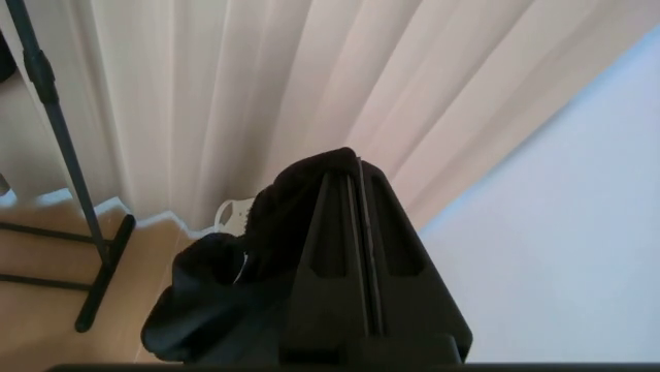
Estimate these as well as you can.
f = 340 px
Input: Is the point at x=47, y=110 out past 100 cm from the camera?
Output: nope
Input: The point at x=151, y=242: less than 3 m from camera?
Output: yep
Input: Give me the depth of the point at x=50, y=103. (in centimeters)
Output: 57.8 cm
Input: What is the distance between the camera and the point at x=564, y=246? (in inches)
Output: 28.5 in
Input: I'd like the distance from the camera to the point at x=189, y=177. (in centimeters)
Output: 107.5 cm
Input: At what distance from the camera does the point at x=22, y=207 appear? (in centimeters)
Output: 116.4 cm
